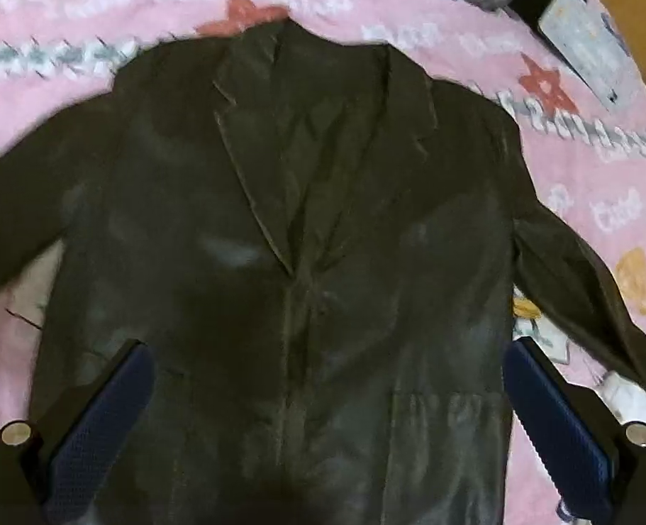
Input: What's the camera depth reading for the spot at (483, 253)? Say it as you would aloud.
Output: Fifty-five centimetres
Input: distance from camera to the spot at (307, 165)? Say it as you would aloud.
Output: Fifty-five centimetres
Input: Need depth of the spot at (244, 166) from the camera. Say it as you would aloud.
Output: Fifty-four centimetres
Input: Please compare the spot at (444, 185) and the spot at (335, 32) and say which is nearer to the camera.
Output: The spot at (444, 185)
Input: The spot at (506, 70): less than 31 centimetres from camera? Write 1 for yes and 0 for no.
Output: 0
